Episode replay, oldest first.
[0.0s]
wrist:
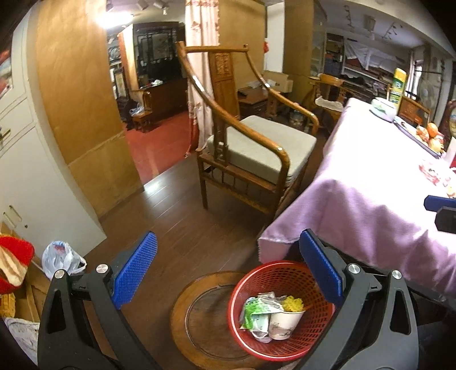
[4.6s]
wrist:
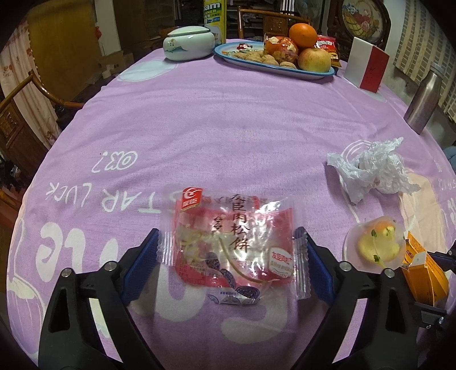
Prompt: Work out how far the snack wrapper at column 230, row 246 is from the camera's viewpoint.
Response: 4 inches

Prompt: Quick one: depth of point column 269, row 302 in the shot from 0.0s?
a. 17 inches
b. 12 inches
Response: b.

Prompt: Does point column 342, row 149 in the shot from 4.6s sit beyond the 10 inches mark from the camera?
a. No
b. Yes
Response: a.

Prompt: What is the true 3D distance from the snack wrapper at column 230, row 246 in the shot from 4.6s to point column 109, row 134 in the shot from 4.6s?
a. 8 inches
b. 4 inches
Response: a.

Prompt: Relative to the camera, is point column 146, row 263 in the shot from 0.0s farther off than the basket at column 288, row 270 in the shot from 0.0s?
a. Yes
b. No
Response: b.

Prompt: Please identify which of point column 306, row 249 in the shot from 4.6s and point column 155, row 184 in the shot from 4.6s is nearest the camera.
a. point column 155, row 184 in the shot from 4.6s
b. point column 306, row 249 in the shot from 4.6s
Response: b.

